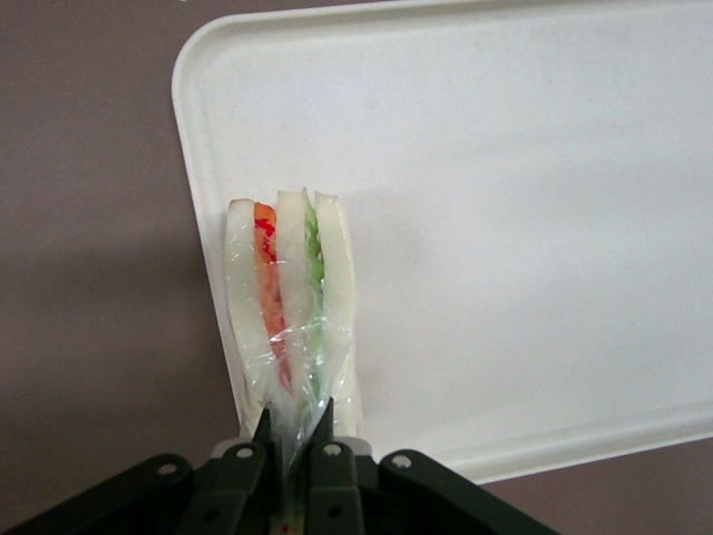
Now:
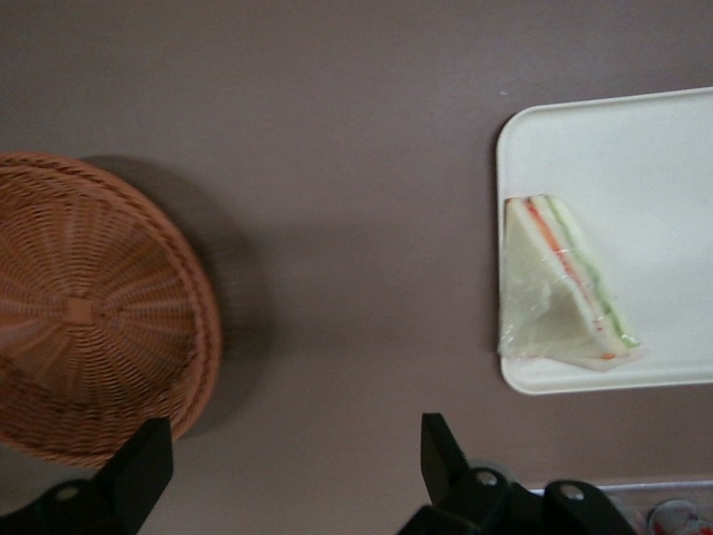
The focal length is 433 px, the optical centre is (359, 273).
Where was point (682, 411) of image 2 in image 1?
[542, 506]
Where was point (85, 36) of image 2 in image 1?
out of view
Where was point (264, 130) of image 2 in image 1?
out of view
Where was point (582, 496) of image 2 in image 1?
on the gripper
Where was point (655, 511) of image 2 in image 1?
out of view
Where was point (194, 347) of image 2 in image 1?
out of view
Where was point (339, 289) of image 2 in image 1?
out of view
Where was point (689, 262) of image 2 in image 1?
[524, 284]
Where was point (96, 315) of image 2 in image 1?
out of view
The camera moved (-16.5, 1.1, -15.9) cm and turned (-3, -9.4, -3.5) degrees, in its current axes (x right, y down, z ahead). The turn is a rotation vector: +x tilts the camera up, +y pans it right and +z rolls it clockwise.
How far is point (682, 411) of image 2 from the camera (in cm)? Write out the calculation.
Same point in image 1: (542, 506)
Lens distortion: small
With the camera's turn undone = (542, 506) rotated by (3, 9.4, 3.5) degrees = (611, 509)
Shift in y = 509 - 411 = 98 px
Pixels from centre = 509 - 273 = 236 px
Depth = (focal length * move down - pixels from centre * move ahead) / shift = (433 * 1.1 - 236 * (-15.9)) / 98 = (476.3 - (-3752.4)) / 98 = 4228.7 / 98 = 43.1 cm
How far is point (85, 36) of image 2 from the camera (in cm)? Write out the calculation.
Same point in image 1: out of view, so can't triangulate
Estimated depth ≈ 36.8 cm
